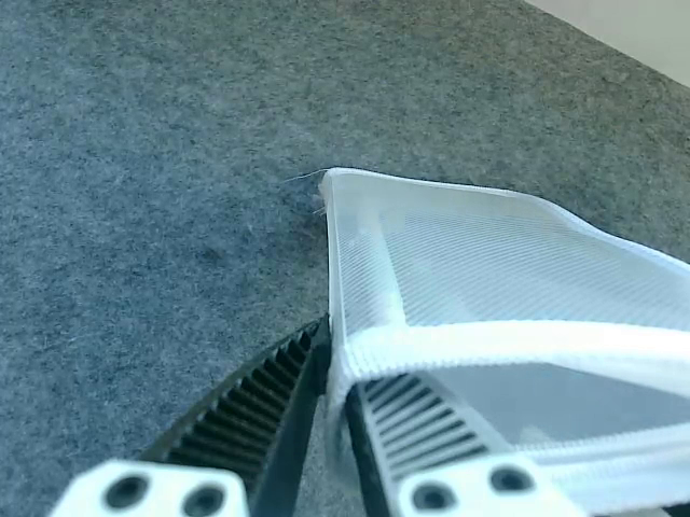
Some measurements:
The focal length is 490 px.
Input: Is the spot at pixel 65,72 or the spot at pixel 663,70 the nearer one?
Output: spot at pixel 65,72
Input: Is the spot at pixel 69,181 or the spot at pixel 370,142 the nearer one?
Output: spot at pixel 69,181
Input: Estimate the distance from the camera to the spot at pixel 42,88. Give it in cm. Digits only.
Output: 34.2
